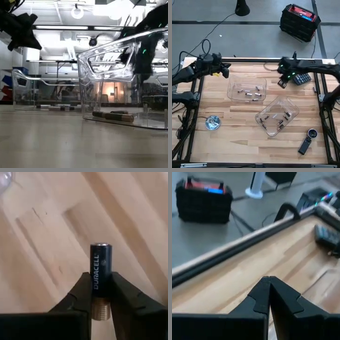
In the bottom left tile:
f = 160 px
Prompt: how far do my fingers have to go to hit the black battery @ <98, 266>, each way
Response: left 0.002m, up 0.016m, back 0.012m

